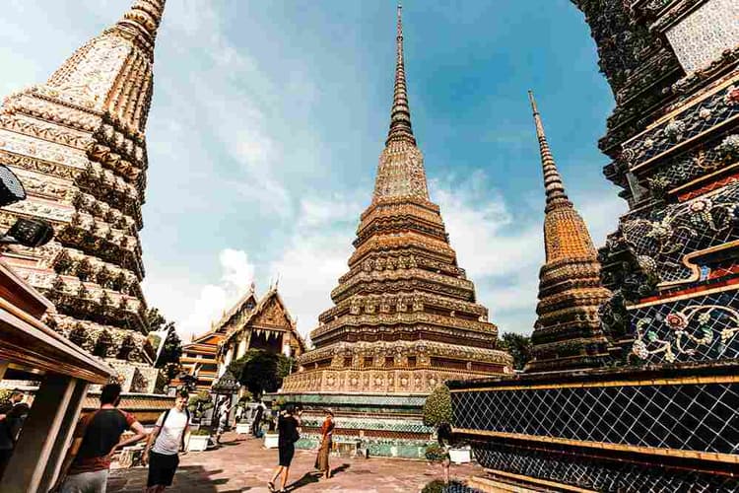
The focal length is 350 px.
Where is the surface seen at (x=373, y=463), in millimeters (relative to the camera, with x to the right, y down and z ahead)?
(114, 5579, 9000)

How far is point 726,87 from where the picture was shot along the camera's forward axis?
2037 mm

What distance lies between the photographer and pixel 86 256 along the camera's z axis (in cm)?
1038

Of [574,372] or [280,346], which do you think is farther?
[280,346]

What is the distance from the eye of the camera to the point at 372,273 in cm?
1436

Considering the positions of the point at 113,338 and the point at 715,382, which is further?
the point at 113,338

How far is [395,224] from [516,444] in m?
14.0

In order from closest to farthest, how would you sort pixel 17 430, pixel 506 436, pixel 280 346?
pixel 506 436 < pixel 17 430 < pixel 280 346

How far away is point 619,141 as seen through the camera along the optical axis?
12.5 feet

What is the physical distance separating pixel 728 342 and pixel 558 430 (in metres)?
0.87

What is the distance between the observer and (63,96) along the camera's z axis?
1259 cm

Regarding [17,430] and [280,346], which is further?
[280,346]

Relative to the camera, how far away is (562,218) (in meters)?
19.4

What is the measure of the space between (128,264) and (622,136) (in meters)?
14.2

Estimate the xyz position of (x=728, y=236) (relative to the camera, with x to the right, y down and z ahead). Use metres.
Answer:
(1.91, -0.05, 1.86)

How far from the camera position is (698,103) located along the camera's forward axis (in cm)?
214

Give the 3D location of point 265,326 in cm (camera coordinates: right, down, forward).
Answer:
(-999, 772, 3369)

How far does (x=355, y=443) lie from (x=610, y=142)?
10090 mm

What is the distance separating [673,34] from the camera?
2758mm

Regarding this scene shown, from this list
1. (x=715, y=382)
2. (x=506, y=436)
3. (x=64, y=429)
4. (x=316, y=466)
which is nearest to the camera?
(x=715, y=382)

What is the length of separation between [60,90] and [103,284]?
7.90 metres

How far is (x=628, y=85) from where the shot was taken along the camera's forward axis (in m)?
3.59

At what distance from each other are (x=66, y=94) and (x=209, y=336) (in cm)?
3164
